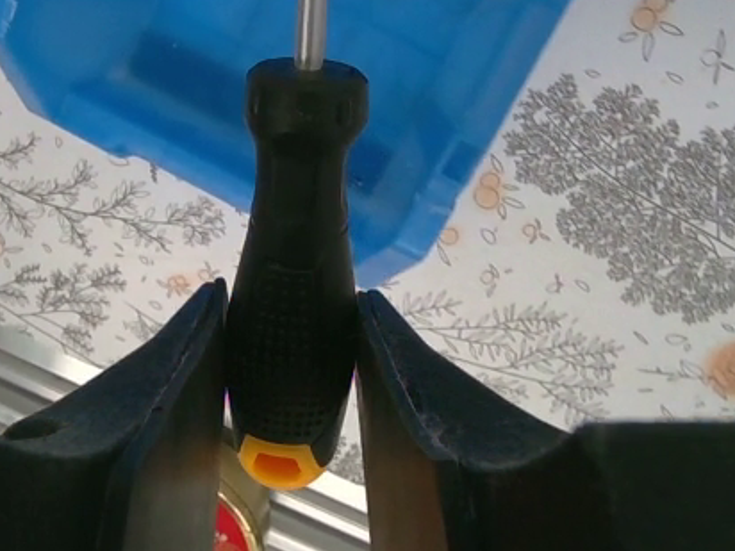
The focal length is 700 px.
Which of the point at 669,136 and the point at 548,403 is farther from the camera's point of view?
the point at 548,403

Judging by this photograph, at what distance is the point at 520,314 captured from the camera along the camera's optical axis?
33.5 centimetres

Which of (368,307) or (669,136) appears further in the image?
(669,136)

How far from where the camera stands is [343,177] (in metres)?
0.122

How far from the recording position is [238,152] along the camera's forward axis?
28.6cm

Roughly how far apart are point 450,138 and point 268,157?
0.093 m

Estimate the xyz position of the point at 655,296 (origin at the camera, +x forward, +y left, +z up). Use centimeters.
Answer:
(32.8, -12.8, -0.9)

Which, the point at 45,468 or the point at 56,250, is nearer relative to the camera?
the point at 45,468

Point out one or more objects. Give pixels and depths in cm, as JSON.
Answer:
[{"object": "screwdriver", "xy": [297, 271], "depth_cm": 12.5}]

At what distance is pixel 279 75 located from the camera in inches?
4.43

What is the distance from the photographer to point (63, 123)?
25.9 cm

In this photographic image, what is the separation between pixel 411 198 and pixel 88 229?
0.191 m

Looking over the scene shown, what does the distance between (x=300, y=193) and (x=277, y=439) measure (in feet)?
0.168

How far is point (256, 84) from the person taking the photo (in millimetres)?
113

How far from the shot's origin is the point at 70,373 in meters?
0.362

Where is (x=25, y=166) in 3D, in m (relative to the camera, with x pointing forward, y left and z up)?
(0.323, 0.166, 0.052)

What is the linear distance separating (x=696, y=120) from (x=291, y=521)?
276 millimetres

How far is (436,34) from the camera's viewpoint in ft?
0.963
